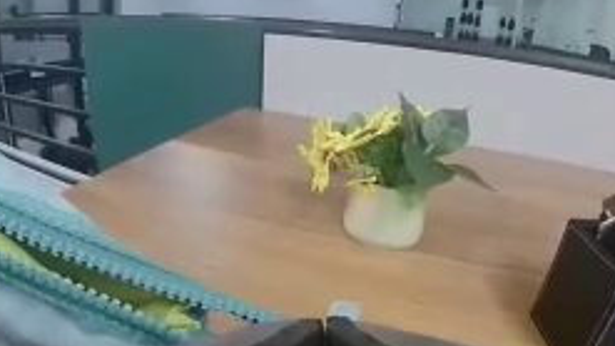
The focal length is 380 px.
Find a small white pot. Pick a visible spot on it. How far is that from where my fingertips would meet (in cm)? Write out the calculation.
Where the fingertips would meet: pixel (304, 309), depth: about 10.7 cm
Small white pot: pixel (382, 217), depth: about 43.2 cm
Ahead = object depth - fingertip depth = 43.2 - 10.7 = 32.5 cm
Right of the fingertips: about 7.0 cm
Down from the fingertips: about 4.7 cm
Distance = sqrt(ahead^2 + right^2 + down^2) = sqrt(32.5^2 + 7.0^2 + 4.7^2) = 33.6 cm
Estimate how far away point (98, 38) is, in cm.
110.7
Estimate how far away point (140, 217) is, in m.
0.462
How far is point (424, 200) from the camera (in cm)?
42.6
